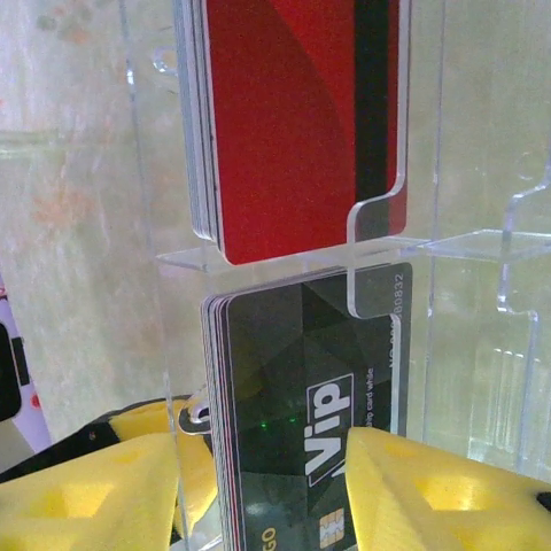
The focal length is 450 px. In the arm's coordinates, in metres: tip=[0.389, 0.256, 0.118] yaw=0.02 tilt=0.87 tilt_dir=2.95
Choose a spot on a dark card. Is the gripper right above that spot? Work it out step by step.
Dark card: at (308, 333)
Where the gripper would land: (477, 323)
Offset right in the image: about -0.009 m
Offset up in the image: about 0.017 m (measured in the arm's xy plane; from this camera angle, the point appears below the landing spot)
Image right, in the arm's axes = (cos(yaw), sin(yaw)) = (cos(0.02), sin(0.02)) = (1.000, 0.020)
Image up, in the arm's axes = (-sin(yaw), cos(yaw)) = (-0.020, 1.000)
Move = offset right * image right + offset up * image up = -0.009 * (1.000, 0.020) + 0.017 * (-0.020, 1.000) = (-0.009, 0.017) m
New position = tip + move = (0.389, 0.256) + (-0.009, 0.017) = (0.380, 0.273) m
Length of the move = sqrt((-0.009)^2 + 0.017^2) = 0.019 m
Lined up (within 0.02 m)? 0.019 < 0.02, so yes
